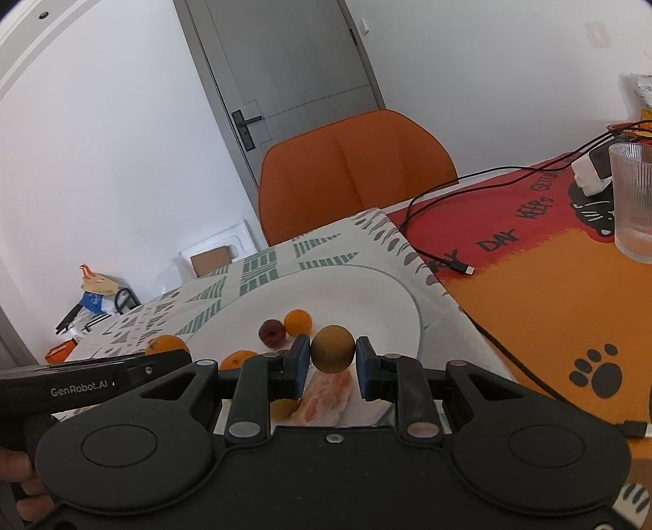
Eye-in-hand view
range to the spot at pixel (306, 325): 25 cm
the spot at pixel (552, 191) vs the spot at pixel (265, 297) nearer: the spot at pixel (265, 297)
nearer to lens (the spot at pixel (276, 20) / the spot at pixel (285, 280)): the spot at pixel (285, 280)
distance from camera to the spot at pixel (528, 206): 34 cm
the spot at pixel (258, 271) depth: 42 cm
